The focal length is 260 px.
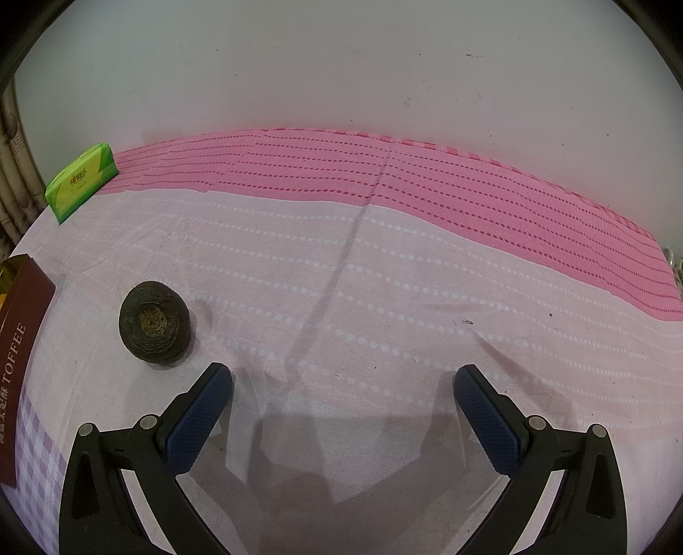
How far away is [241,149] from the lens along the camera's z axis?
0.254m

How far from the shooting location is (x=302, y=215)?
0.586ft

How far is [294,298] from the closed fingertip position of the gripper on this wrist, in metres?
0.043

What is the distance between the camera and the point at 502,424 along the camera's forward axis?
0.210 feet

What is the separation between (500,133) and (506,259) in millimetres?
179

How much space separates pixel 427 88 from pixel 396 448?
31.3 cm

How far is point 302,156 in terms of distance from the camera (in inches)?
9.28

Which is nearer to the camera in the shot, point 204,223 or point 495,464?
point 495,464

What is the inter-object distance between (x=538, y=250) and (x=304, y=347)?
0.189 metres

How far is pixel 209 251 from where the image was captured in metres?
0.160

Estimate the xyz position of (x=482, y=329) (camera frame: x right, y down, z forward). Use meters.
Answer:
(0.075, 0.021, 0.127)

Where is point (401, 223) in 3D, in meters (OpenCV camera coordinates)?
(0.039, -0.045, 0.171)

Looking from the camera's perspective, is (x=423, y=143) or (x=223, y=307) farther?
(x=423, y=143)

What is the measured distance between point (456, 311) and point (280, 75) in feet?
1.036

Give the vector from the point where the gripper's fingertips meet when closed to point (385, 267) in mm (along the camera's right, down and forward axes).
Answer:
(24, -49, 21)

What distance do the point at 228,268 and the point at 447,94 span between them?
0.901 feet

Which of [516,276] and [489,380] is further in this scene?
[516,276]

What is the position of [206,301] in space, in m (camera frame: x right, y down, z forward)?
(-0.078, 0.006, 0.137)

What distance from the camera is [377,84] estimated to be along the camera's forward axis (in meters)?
0.222

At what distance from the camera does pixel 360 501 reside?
0.080m

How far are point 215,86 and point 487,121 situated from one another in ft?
1.138

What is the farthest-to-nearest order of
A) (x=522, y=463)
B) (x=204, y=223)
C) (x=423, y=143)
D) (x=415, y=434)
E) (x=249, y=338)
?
(x=423, y=143) → (x=204, y=223) → (x=249, y=338) → (x=415, y=434) → (x=522, y=463)

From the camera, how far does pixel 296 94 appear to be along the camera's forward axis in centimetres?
24.8

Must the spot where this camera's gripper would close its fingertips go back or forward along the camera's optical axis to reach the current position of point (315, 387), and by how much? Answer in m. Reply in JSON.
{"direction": "back", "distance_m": 0.019}

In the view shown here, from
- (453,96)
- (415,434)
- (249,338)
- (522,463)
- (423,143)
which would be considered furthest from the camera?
(423,143)

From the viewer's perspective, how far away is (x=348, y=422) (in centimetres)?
10.1

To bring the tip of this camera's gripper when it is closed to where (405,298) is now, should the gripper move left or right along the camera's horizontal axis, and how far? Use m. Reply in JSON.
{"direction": "right", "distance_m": 0.032}
